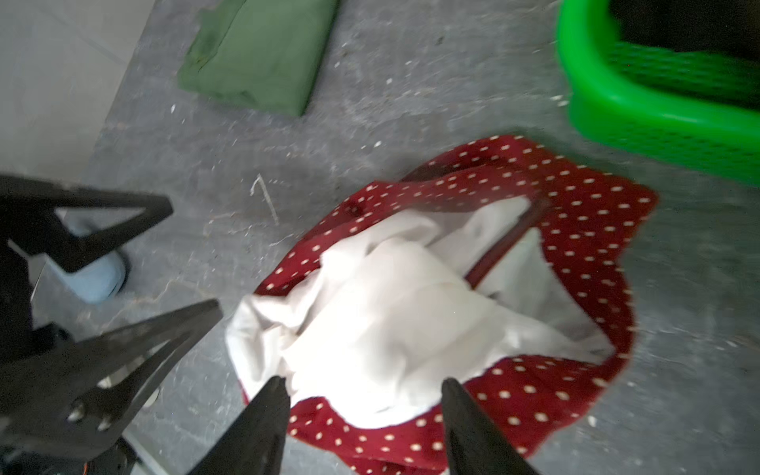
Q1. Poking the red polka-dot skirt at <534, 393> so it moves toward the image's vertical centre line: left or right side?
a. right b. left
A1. a

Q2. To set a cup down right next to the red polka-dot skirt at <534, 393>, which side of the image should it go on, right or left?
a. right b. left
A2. a

